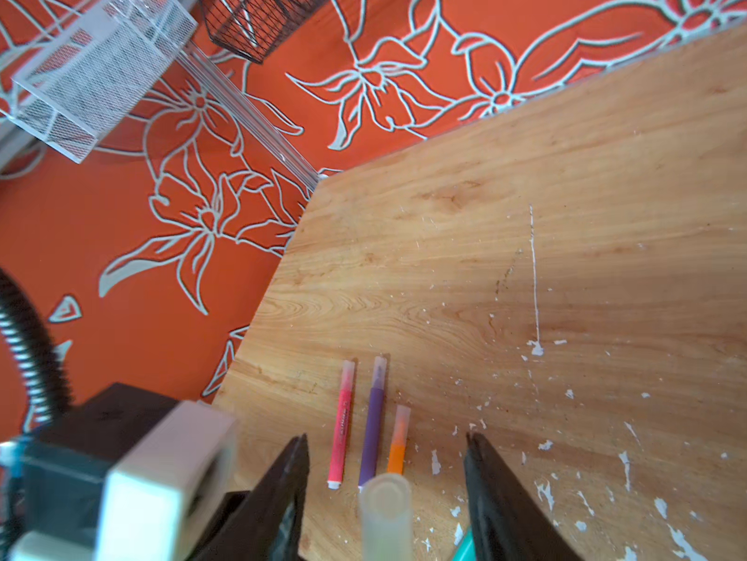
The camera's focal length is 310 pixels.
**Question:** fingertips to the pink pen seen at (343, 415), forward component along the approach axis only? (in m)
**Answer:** Approx. 0.207 metres

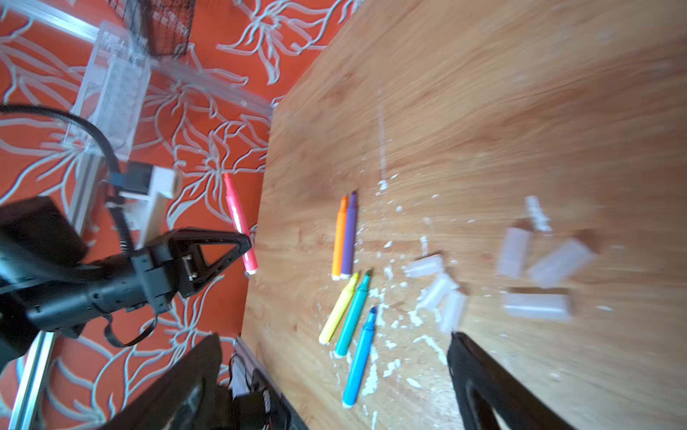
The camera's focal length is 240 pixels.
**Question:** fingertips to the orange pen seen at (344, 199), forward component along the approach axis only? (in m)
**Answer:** Approx. 0.295 metres

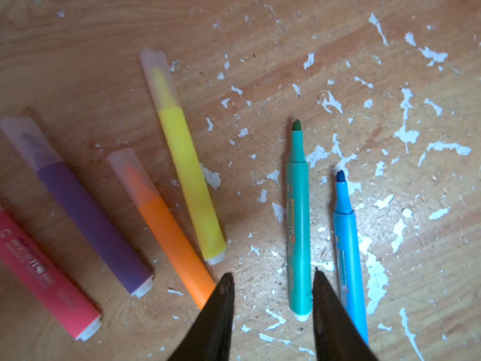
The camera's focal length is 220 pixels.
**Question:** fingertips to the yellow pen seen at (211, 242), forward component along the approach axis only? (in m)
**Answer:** Approx. 0.040 metres

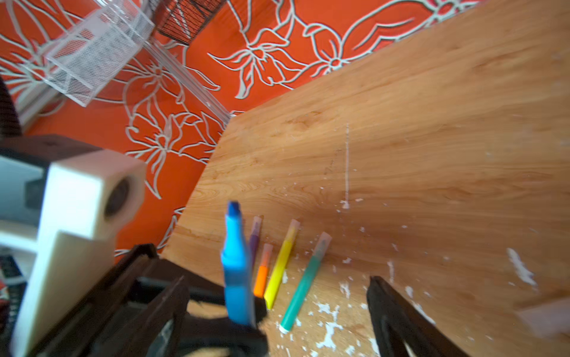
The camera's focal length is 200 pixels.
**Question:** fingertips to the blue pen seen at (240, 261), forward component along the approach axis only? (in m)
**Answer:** Approx. 0.039 metres

